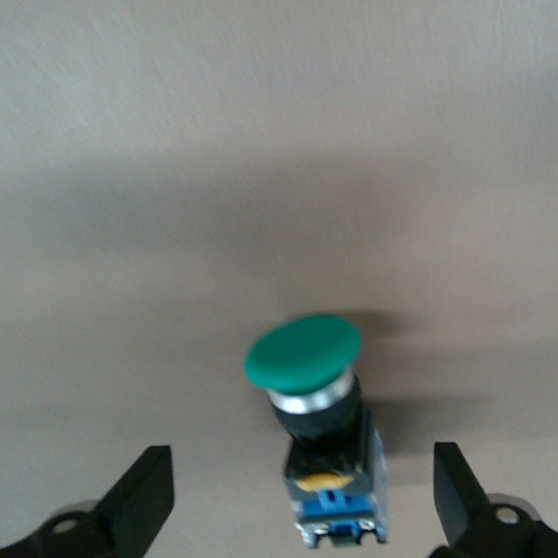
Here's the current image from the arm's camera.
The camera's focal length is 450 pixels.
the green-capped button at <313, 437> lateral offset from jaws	0.4 centimeters to the right
